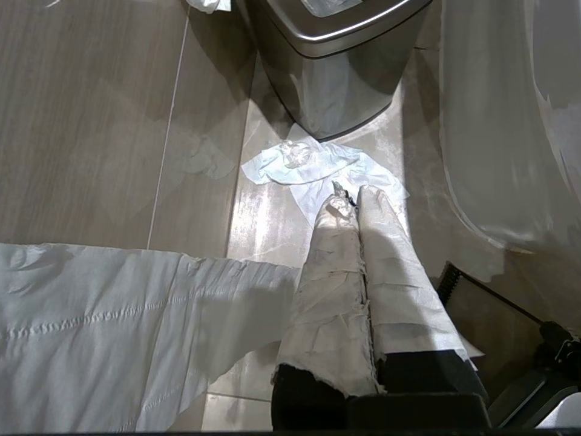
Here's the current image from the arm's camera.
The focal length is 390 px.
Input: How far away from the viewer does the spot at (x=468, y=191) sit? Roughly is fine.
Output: 58 centimetres.
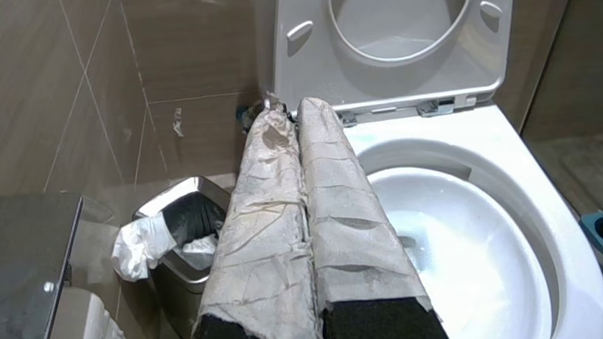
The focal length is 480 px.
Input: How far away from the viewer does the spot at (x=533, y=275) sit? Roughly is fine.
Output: 72 centimetres.
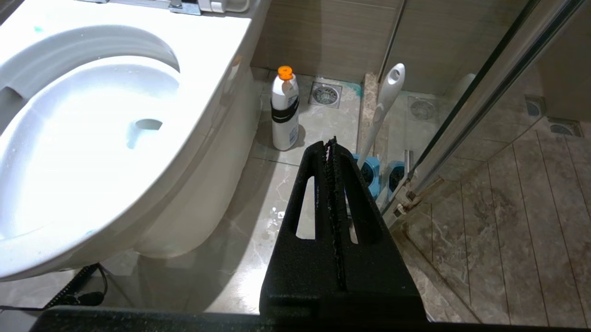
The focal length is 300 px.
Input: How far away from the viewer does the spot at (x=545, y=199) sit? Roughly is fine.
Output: 79 centimetres.
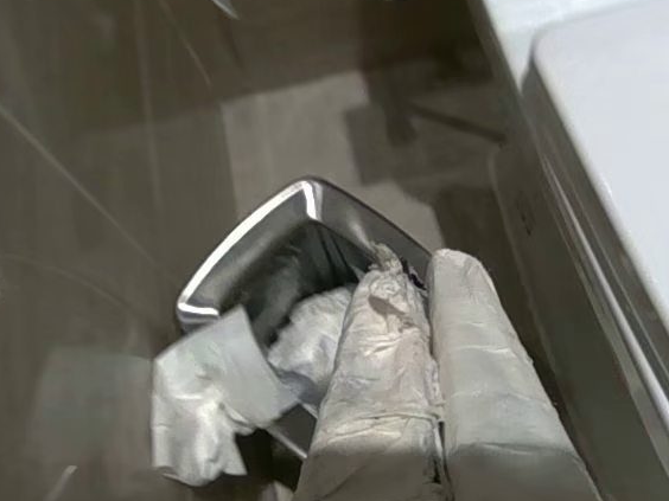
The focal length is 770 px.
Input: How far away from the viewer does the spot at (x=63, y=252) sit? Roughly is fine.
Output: 46 centimetres.
